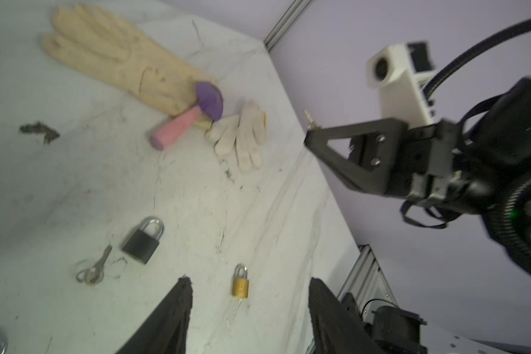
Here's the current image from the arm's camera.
Is the small dark padlock seen at (141,245)'s pixel column index in the image higher than the brass padlock seen at (241,279)'s?
no
If the robot clears objects from left to right in the image, which does it pick first, the small dark padlock seen at (141,245) or the brass padlock seen at (241,279)?
the small dark padlock
